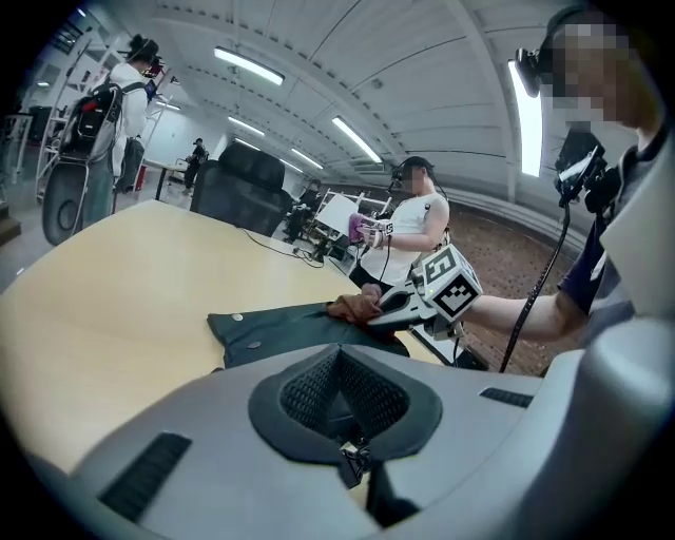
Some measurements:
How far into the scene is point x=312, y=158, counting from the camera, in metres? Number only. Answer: 4.444
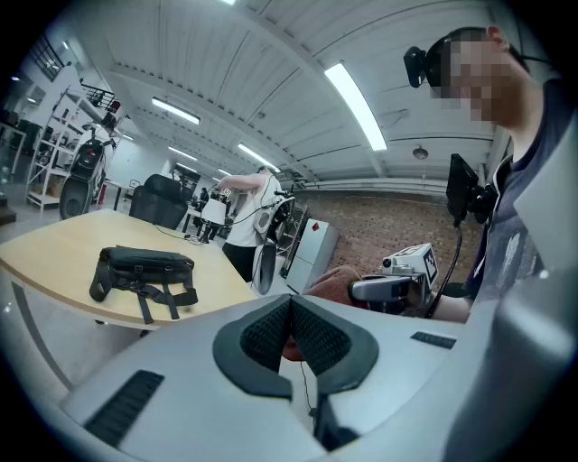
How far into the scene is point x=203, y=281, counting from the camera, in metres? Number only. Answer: 0.516
